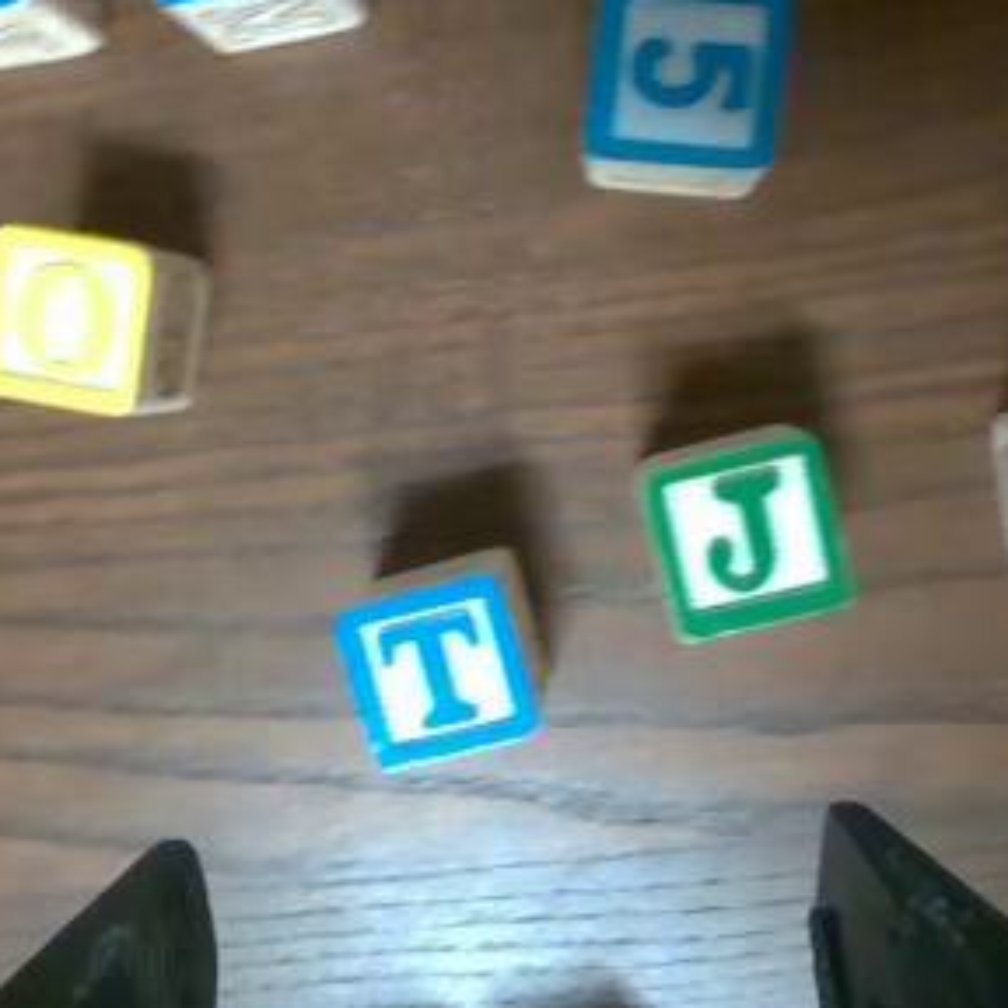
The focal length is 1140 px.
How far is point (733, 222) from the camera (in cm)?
21.4
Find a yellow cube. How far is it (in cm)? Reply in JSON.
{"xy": [92, 302], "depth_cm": 19.9}
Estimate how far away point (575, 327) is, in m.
0.219
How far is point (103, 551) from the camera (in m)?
0.236
